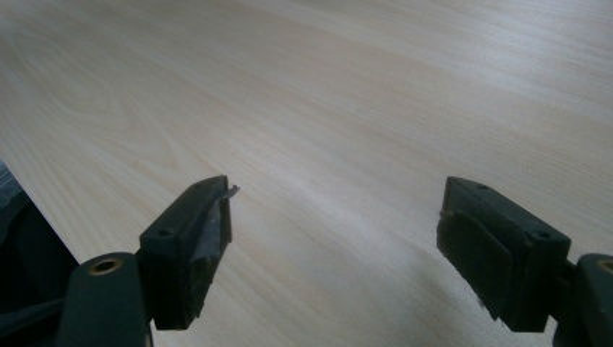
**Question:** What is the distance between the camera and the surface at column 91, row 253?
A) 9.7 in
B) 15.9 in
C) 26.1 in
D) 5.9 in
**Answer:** D) 5.9 in

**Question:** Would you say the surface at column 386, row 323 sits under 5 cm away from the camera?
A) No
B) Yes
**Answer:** A) No

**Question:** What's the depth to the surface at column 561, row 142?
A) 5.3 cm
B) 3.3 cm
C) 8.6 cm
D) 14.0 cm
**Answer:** D) 14.0 cm

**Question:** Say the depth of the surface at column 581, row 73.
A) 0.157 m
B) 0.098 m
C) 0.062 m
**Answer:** A) 0.157 m

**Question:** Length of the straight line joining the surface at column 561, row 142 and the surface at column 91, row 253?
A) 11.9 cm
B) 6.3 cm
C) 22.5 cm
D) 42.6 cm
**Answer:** C) 22.5 cm

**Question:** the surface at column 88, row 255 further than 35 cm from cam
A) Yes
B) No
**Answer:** B) No

